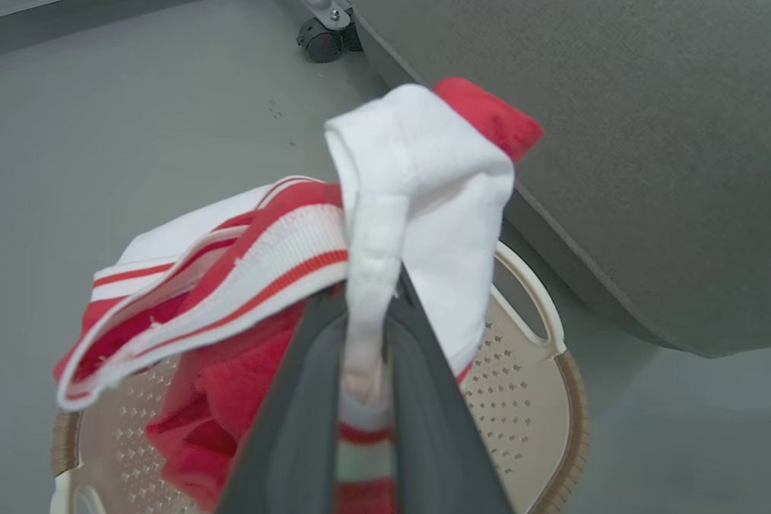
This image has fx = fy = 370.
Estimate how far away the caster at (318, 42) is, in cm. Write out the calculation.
Physical size ≈ 6.7 cm
Endpoints: (300, 31), (339, 55)
Size in pixels = √((339 - 300)² + (55 - 31)²) = 46 px
Depth = focal length × physical size / size in pixels = 370 × 6.7 / 46 = 53.9 cm
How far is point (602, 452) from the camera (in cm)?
41.8
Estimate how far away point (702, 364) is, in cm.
47.8
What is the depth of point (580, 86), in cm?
28.7
